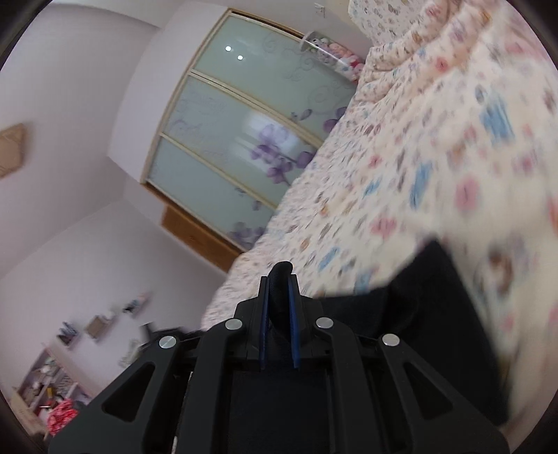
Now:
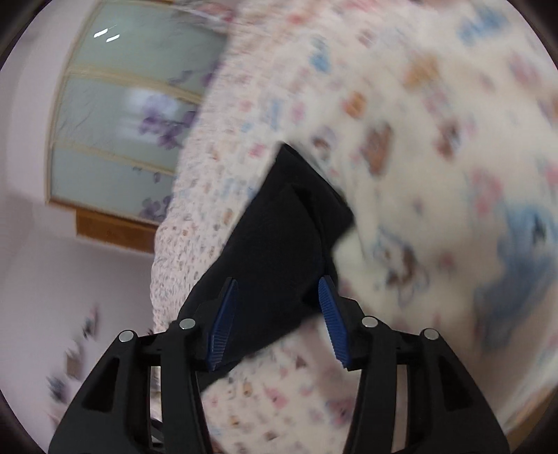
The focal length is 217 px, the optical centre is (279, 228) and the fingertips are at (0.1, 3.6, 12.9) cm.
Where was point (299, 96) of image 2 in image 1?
[463, 166]
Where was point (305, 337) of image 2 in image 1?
out of view
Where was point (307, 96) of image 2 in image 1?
[477, 170]
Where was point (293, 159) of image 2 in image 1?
[449, 272]
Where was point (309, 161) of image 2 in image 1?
[468, 284]
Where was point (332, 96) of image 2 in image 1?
[523, 182]
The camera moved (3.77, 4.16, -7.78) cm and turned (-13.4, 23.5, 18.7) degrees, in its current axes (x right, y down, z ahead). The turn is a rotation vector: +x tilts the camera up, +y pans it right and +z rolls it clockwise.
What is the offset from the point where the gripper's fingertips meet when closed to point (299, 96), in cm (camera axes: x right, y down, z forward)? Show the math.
Same point in image 1: (463, 166)
Lens distortion: too large to triangulate
Estimated depth ≈ 21.5 cm
Right of the camera ≈ 2.3 cm
Down from the camera ≈ -15.2 cm
From the fingertips = (right, down, depth) - fingertips = (2.3, -15.2, 21.5) - (0.1, 3.6, 12.9) = (2.2, -18.8, 8.6) cm
Between the fingers? no
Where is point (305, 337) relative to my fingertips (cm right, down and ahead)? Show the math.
Same point in image 1: out of view, so can't triangulate
Estimated depth ≈ 15.5 cm
Right of the camera ≈ 2.0 cm
Down from the camera ≈ 8.6 cm
From the fingertips = (right, down, depth) - fingertips = (2.0, 8.6, 15.5) - (0.1, 3.6, 12.9) = (1.9, 5.0, 2.6) cm
Between the fingers? no
